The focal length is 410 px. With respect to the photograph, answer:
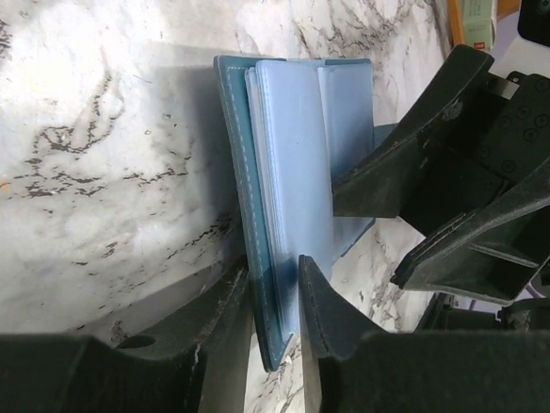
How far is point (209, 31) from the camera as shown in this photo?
0.134 m

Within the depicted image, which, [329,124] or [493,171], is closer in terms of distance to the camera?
[329,124]

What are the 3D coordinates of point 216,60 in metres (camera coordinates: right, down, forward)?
(-0.016, -0.041, 0.116)

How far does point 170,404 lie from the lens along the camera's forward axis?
0.052 metres

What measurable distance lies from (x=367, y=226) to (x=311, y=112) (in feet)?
0.394

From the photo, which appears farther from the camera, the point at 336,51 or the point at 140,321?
the point at 336,51

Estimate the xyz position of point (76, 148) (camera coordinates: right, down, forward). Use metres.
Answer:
(-0.046, -0.013, 0.097)

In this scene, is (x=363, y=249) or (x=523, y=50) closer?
(x=523, y=50)

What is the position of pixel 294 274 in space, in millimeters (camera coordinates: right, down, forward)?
(7, 24, 142)

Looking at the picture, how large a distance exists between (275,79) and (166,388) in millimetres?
100

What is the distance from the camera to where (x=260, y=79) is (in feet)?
0.394

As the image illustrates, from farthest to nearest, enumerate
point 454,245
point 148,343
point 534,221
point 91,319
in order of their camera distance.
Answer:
point 534,221 → point 454,245 → point 91,319 → point 148,343

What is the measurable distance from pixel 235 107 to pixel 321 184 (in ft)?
0.195

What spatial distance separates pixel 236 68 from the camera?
11.8 cm

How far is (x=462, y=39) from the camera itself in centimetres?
46.6

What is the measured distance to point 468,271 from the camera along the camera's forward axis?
7.21 inches

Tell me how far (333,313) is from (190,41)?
0.092 metres

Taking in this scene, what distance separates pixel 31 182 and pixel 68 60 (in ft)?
0.095

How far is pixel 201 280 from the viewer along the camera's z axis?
134 millimetres

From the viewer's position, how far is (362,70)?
21.9cm

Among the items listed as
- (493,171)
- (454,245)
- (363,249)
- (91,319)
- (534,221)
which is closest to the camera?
(91,319)

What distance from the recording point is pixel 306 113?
0.149 m

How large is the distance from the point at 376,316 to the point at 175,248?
0.684 ft
